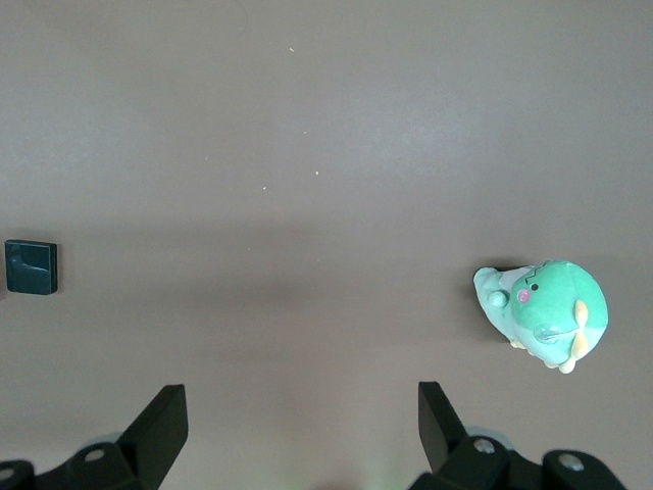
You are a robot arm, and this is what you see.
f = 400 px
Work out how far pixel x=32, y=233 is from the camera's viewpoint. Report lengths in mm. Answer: 627mm
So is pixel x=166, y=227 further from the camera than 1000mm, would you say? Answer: no
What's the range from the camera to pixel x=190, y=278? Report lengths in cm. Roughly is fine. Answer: 63cm
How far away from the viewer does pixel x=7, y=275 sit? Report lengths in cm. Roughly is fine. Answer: 63cm
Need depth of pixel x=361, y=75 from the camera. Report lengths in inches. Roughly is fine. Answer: 22in
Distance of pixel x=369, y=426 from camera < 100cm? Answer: yes
